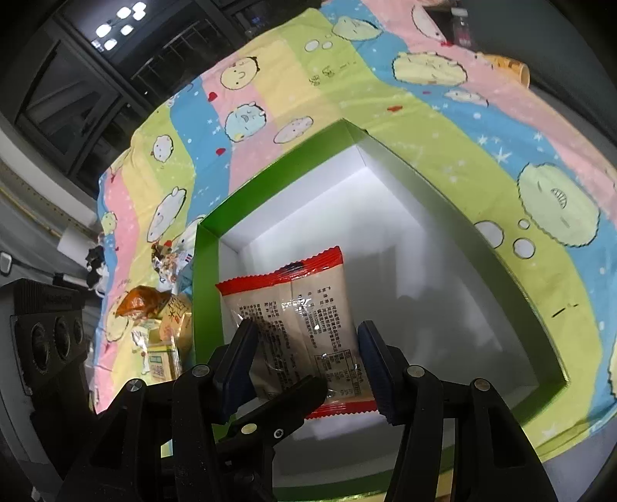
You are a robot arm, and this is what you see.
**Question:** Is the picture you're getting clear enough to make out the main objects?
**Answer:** Yes, the main objects are easy to make out, though the small print is hard to read.

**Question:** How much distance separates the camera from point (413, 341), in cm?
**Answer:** roughly 15.4 cm

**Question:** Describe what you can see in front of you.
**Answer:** My black gripper is around a red-edged packet in an open box with a white inside and green rim, set on a colourful striped cloth printed with cartoon faces, with more small packages to the left.

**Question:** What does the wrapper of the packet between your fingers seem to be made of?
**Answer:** Thin plastic film

